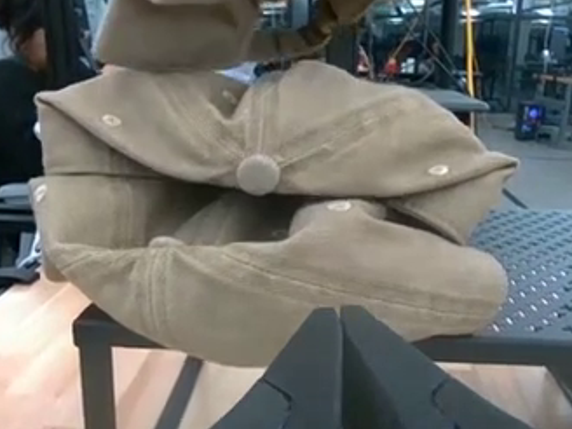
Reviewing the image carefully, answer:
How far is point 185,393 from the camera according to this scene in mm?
424

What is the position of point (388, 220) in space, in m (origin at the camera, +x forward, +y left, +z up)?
(0.232, -0.042, -0.003)

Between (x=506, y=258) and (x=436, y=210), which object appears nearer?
(x=436, y=210)

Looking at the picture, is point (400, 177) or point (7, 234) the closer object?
point (400, 177)

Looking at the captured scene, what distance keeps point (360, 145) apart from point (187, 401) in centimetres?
26.6

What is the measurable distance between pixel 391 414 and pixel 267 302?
0.131m

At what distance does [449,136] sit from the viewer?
9.44 inches

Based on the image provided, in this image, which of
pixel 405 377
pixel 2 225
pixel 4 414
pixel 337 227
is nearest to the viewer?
pixel 405 377

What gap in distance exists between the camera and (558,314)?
0.252m

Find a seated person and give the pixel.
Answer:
[11,82]

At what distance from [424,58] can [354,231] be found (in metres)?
1.406

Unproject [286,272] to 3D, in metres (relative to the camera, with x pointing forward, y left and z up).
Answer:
(0.198, 0.000, -0.021)

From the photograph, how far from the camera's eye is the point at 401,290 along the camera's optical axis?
207mm

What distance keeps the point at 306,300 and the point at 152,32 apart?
14.7 cm

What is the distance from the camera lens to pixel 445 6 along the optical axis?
4.660 ft

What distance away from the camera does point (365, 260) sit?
20.3 cm

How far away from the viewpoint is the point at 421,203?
0.763 ft

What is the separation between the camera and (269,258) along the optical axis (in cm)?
19.9
